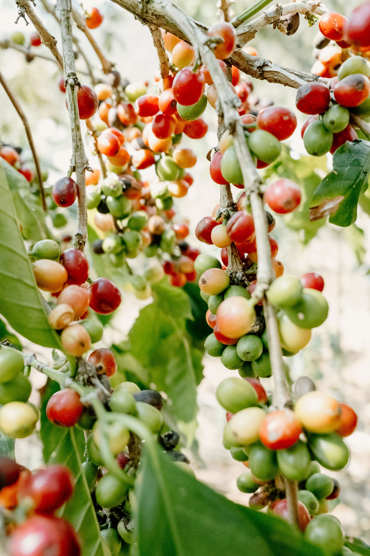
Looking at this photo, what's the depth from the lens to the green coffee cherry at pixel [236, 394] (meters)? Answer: 0.191
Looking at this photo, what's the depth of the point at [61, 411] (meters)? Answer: 0.197
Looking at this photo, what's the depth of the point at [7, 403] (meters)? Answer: 0.209
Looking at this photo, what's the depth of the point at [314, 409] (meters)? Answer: 0.177
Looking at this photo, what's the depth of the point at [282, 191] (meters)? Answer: 0.194
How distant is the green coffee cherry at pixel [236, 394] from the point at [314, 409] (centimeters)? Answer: 2.8
